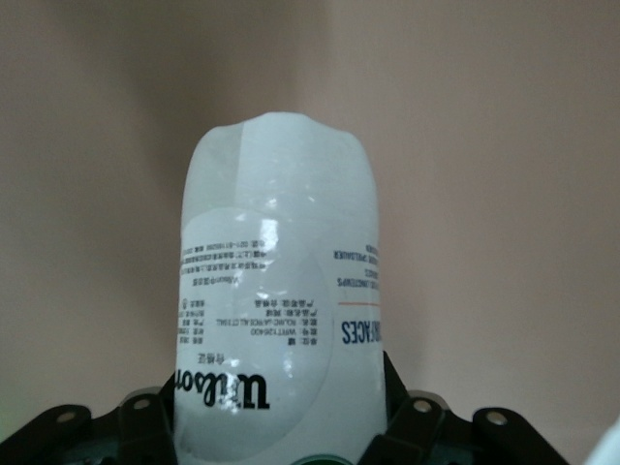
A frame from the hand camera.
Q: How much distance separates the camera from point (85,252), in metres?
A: I'd estimate 0.302 m.
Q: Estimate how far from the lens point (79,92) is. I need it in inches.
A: It's about 9.1 in away.
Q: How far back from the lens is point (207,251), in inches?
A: Point (207,251) sits about 4.3 in away.
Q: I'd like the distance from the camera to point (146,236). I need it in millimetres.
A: Close to 298 mm.
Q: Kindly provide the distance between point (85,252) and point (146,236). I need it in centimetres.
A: It's about 5.4 cm.
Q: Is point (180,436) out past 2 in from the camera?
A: yes
